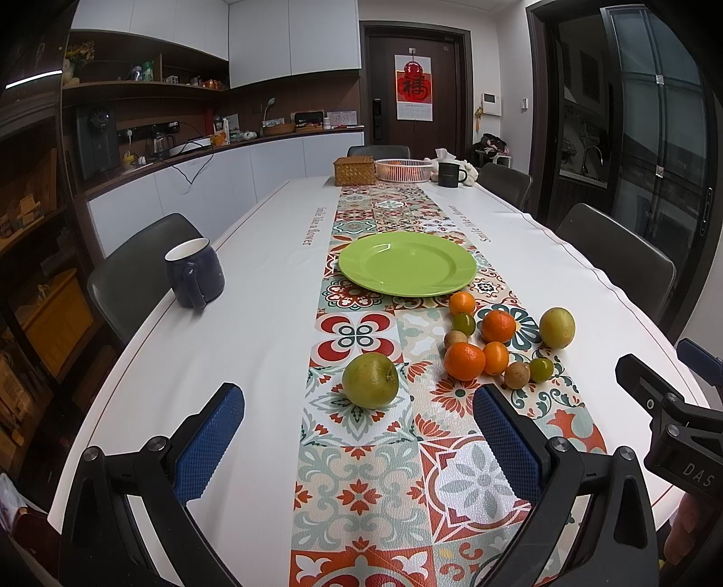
Depth-wise, which is further back, the point at (468, 184) or the point at (387, 133)? Reply in plain English. The point at (387, 133) is deeper.
Where along the depth axis is the point at (269, 211), counting from the camera? Reply in plain English. The depth is 31.1 inches.
If I'm looking through this camera, how far away is the point at (322, 467)? Reply in plain English. Approximately 7.7 inches.
So how far away from us is the point at (464, 115) in this picture? Reply in plain English. 76.2 inches from the camera.
Of the point at (440, 464) and the point at (138, 400), which lies nearer to the camera? Reply in plain English. Closer: the point at (440, 464)
